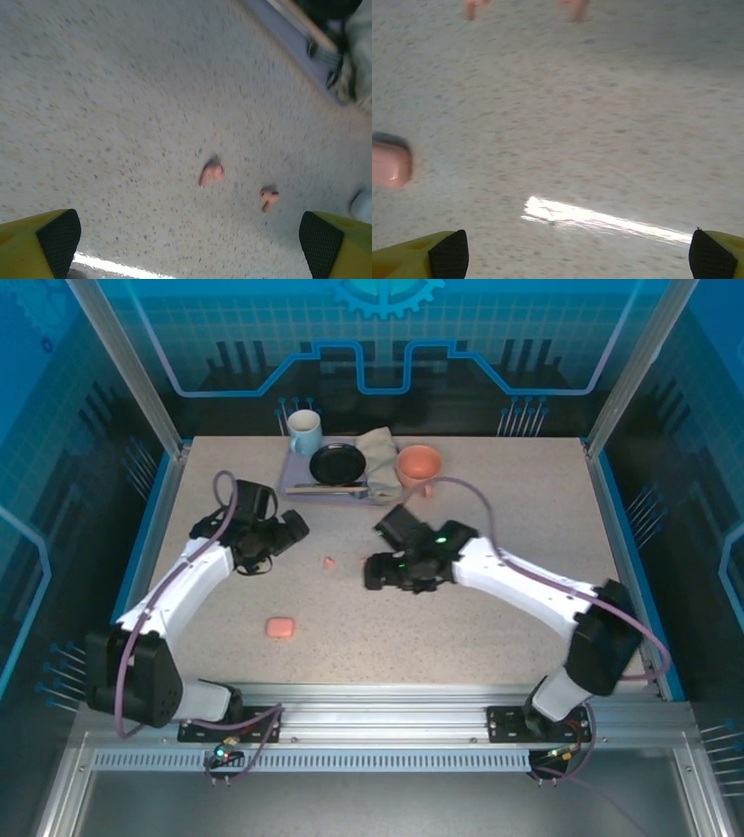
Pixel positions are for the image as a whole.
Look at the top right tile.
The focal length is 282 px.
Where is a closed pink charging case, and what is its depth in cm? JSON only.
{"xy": [384, 164], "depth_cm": 27.6}
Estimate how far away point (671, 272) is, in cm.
22.4
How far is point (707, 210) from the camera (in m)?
0.21
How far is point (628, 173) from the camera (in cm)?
22.4
